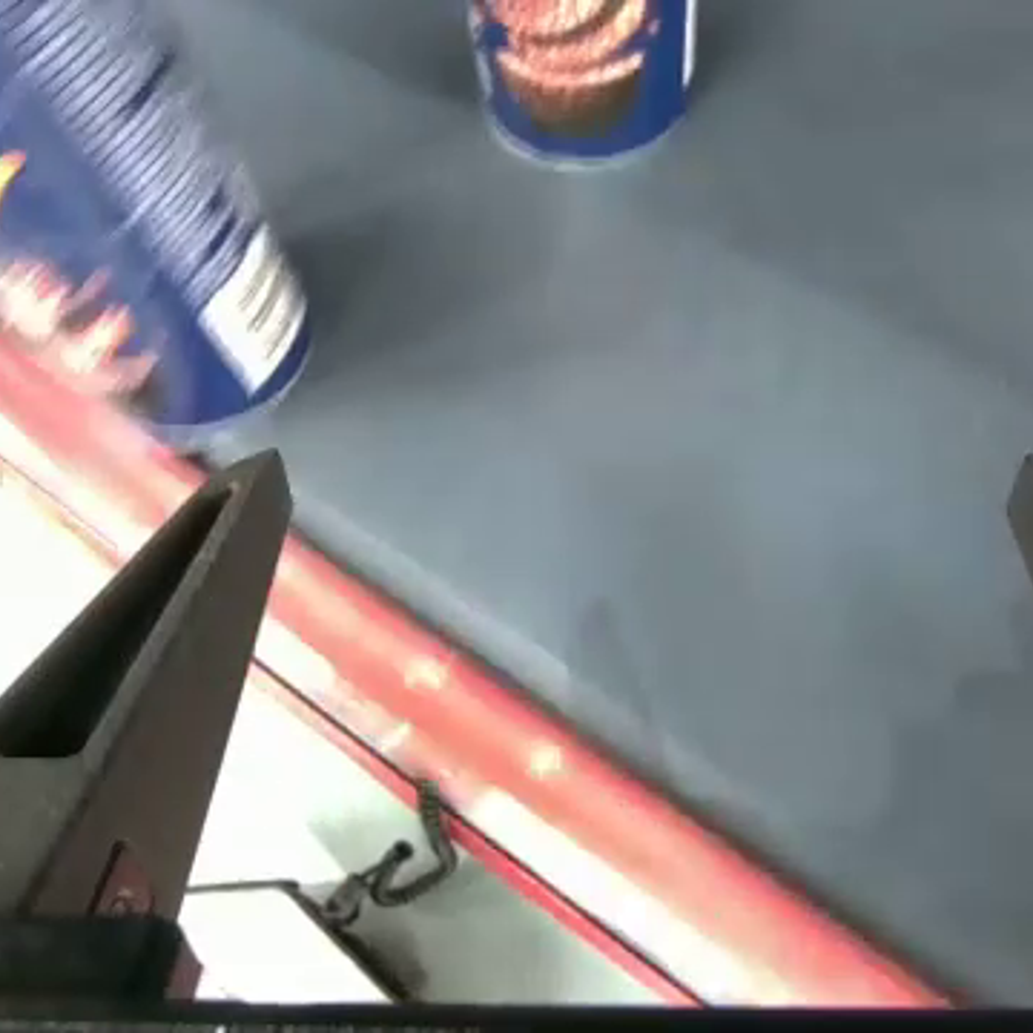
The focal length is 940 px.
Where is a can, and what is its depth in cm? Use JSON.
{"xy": [581, 58], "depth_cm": 24.4}
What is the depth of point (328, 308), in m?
0.267
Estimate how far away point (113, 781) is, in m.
0.073
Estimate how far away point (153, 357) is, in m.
0.210
